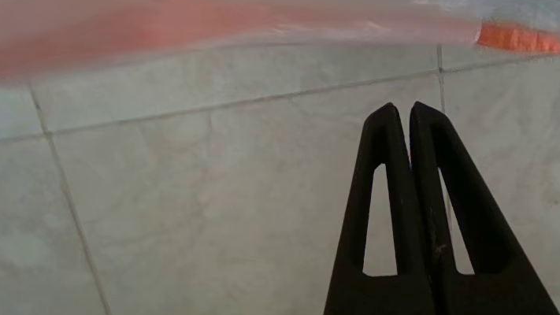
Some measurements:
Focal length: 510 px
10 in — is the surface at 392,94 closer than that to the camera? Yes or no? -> No
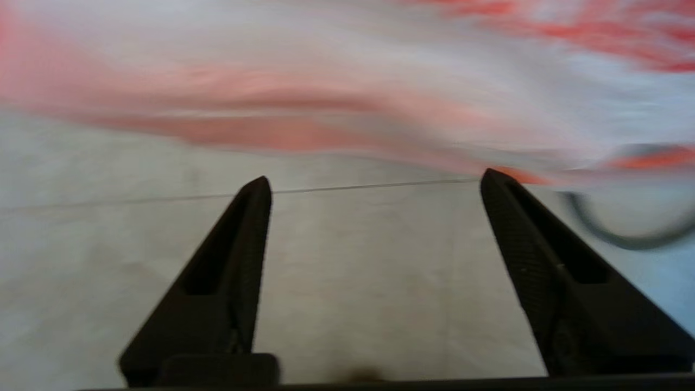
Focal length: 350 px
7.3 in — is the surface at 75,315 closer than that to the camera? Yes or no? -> No
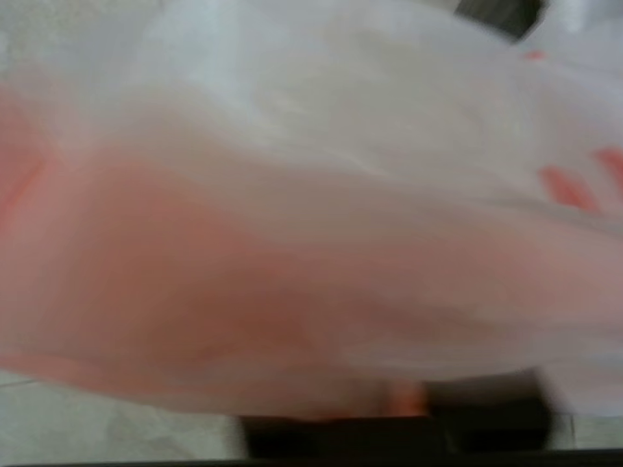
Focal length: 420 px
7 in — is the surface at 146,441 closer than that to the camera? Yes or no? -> No
